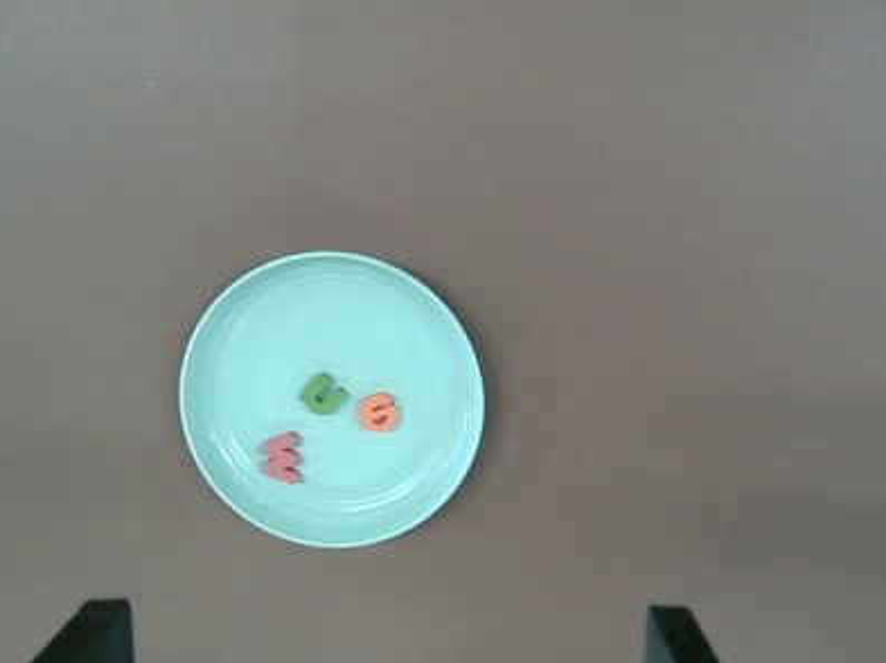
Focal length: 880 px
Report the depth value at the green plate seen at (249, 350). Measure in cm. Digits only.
58.2
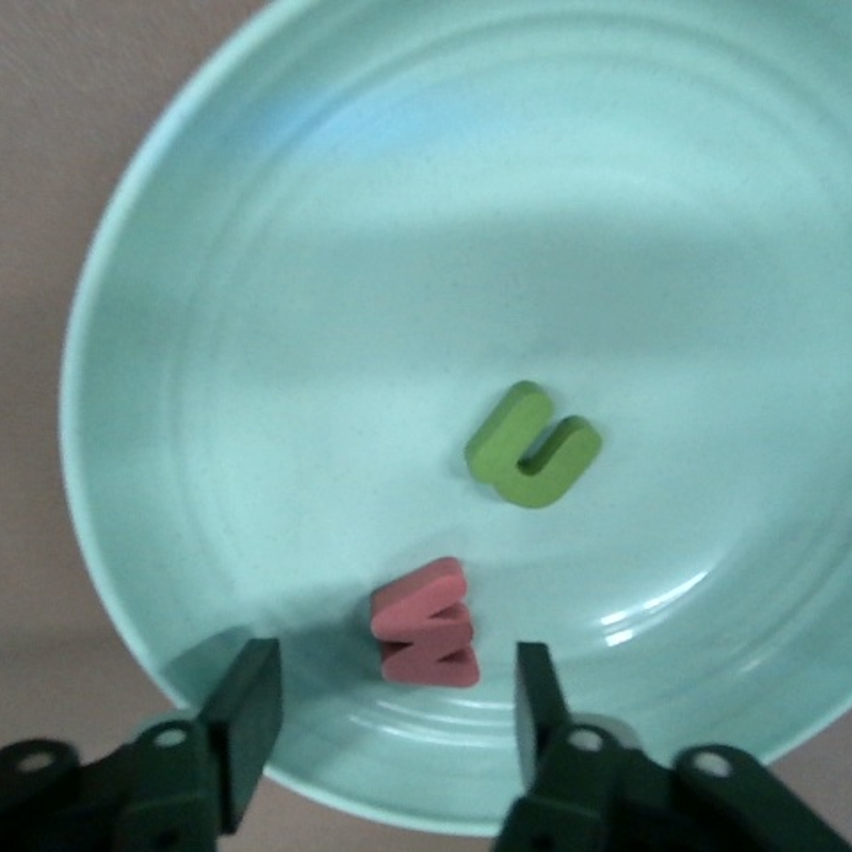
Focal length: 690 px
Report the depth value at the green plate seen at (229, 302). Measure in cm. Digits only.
13.2
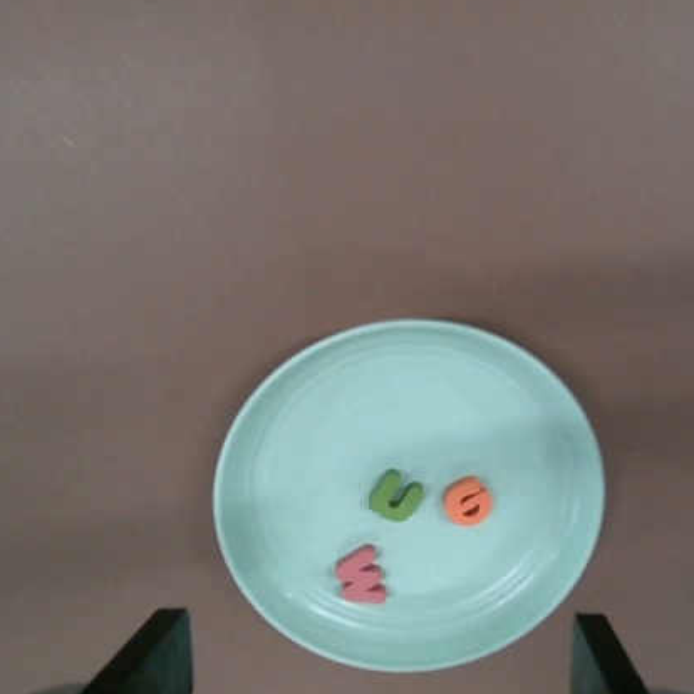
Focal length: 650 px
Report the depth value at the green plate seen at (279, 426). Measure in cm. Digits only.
33.0
